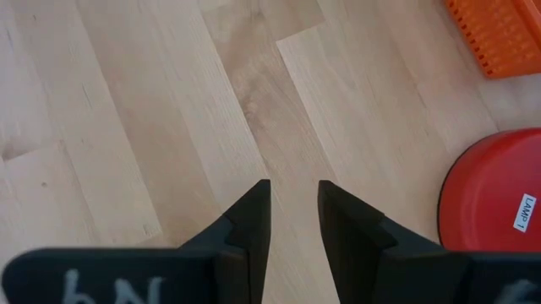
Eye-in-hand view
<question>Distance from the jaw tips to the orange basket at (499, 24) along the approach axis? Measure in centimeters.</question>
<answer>11.5</answer>
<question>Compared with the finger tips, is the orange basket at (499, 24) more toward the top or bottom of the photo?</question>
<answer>Top</answer>
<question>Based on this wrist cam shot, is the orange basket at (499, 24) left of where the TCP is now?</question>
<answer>No</answer>
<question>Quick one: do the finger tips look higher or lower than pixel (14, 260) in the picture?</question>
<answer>Higher</answer>
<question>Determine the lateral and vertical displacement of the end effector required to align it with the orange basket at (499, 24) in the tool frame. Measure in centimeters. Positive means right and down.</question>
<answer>14.9, -7.4</answer>
